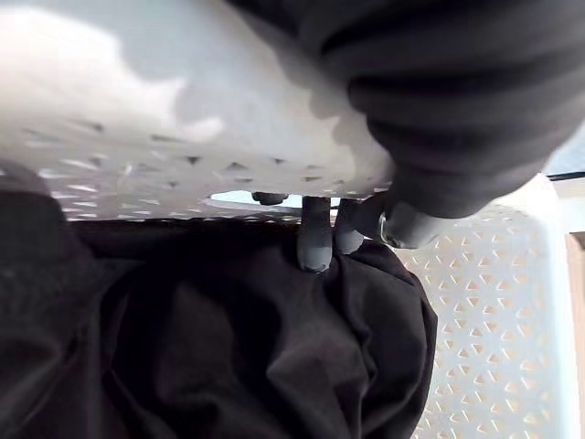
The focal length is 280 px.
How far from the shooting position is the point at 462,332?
0.180 metres

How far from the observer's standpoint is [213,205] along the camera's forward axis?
0.371ft

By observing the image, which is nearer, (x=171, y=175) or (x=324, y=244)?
(x=171, y=175)

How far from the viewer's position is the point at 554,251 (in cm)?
14.6

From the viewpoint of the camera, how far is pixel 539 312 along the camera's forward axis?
15.3 cm

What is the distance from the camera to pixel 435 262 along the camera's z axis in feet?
0.624

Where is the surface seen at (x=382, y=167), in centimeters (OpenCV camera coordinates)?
(2.3, -1.7, 7.8)

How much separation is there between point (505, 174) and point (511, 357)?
0.536 ft

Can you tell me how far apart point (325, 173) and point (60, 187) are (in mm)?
70

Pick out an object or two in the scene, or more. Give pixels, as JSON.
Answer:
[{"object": "black garment", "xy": [228, 347]}]

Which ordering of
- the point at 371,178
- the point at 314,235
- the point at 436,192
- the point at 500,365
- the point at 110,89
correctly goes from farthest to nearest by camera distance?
the point at 500,365, the point at 314,235, the point at 371,178, the point at 436,192, the point at 110,89

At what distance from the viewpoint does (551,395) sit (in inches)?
5.74

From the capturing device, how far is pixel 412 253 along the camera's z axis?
0.200 metres

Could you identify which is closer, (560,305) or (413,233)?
(413,233)

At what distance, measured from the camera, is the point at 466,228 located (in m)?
0.175

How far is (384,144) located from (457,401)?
190 millimetres

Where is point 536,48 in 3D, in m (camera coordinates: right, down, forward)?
(0.030, -0.023, 0.035)

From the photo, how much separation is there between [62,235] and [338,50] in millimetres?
71
